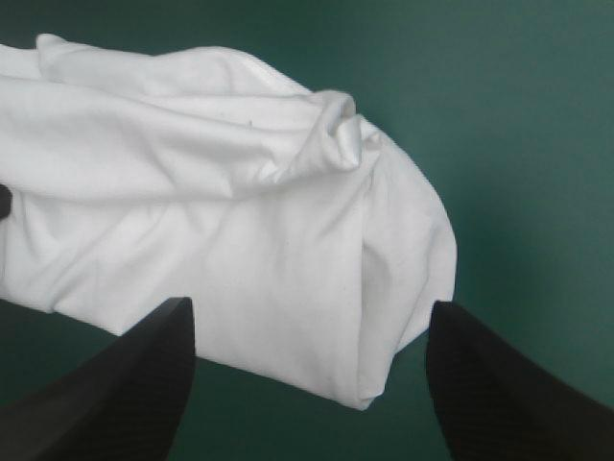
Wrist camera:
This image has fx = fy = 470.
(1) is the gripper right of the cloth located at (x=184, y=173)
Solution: yes
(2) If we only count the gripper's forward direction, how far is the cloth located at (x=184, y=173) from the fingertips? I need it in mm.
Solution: 121
